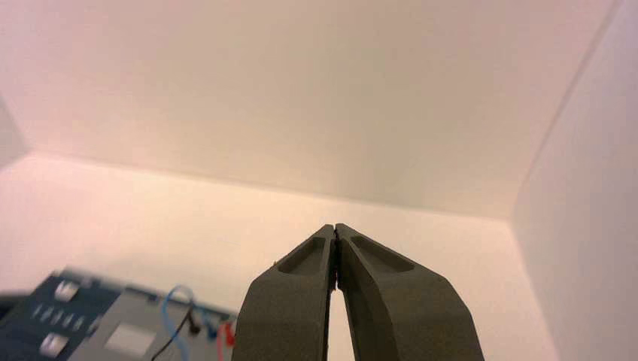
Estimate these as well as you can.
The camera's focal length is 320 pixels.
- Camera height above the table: 0.449 metres
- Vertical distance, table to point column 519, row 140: 0.175 metres
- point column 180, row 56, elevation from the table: 0.267 metres
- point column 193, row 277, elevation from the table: 0.000 metres
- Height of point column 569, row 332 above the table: 0.021 metres
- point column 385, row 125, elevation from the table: 0.176 metres
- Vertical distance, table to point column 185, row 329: 0.087 metres
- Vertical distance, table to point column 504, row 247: 0.000 metres
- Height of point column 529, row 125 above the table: 0.203 metres
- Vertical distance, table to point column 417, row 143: 0.148 metres
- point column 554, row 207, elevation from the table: 0.114 metres
